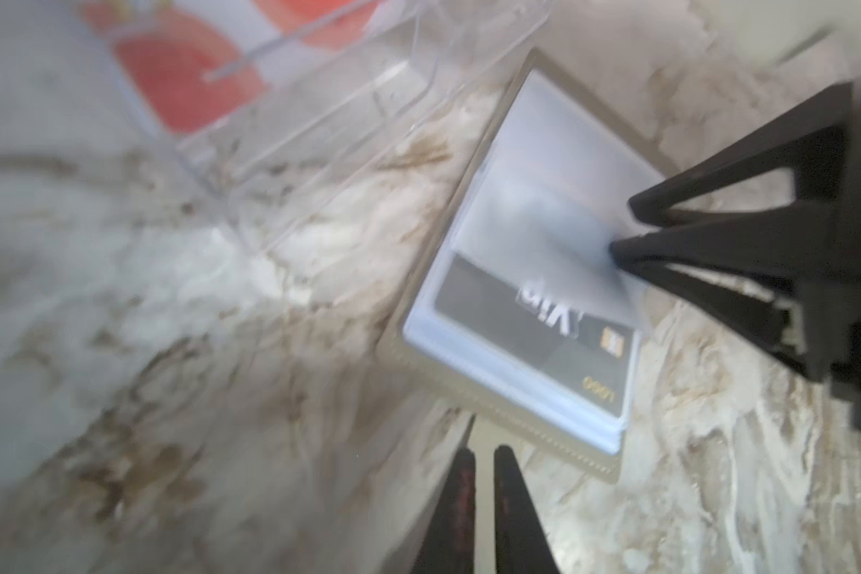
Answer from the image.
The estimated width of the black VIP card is three centimetres.
